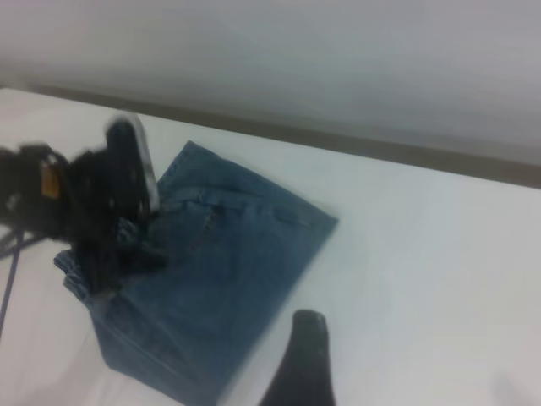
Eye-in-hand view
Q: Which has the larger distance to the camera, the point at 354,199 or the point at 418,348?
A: the point at 354,199
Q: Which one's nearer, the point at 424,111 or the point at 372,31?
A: the point at 372,31
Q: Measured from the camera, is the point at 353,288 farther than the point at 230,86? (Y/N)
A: N
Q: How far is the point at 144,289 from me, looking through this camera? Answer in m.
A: 0.617 meters
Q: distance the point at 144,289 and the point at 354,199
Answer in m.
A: 0.271 meters
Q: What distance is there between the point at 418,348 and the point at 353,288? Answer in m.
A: 0.084 meters
